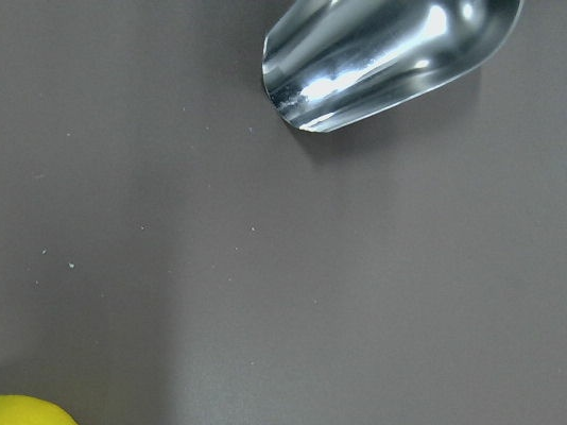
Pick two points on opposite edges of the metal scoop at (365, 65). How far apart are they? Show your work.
True span ≈ 12.0 cm
Opposite edges: (262, 65), (477, 65)
Span in the image = 477 − 262 = 215 px
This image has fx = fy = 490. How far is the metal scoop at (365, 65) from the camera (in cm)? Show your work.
Distance from the camera = focal length × true span / span in the image = 490 × 12.0 / 215 = 27.3 cm
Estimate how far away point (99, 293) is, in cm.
31.7
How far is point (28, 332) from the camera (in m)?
0.319
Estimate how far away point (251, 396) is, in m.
0.319
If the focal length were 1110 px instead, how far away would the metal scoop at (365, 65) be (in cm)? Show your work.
Distance from the camera = focal length × true span / span in the image = 1110 × 12.0 / 215 = 62.0 cm
